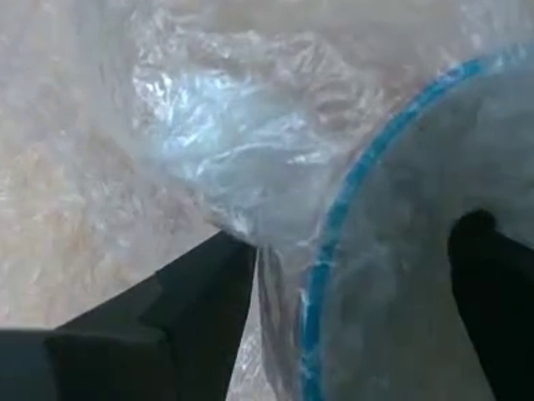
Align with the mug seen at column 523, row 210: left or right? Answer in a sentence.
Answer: The mug seen at column 523, row 210 lies to the gripper's right.
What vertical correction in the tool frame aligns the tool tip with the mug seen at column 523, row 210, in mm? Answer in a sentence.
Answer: The up/down move of the end effector in its own frame that lines it up with the mug seen at column 523, row 210 is 9 millimetres up.
